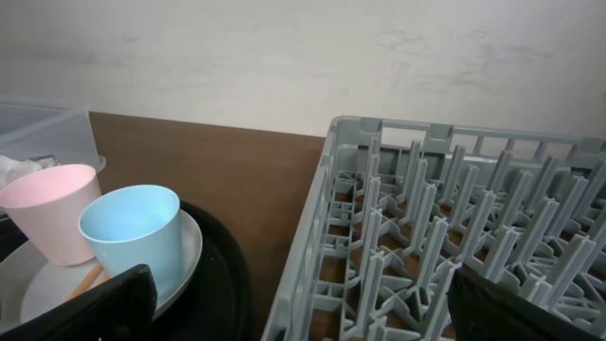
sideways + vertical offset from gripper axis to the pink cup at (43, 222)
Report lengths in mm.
230 millimeters to the left / 83 millimeters down

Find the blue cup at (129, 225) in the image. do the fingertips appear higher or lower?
lower

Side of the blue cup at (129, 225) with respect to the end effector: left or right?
left

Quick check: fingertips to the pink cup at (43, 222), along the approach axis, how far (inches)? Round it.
6 inches

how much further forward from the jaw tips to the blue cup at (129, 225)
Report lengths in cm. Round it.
17 centimeters

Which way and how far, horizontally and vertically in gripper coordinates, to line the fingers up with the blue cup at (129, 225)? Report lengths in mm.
163 millimeters to the left / 97 millimeters down

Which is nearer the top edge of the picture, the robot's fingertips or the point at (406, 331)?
the robot's fingertips

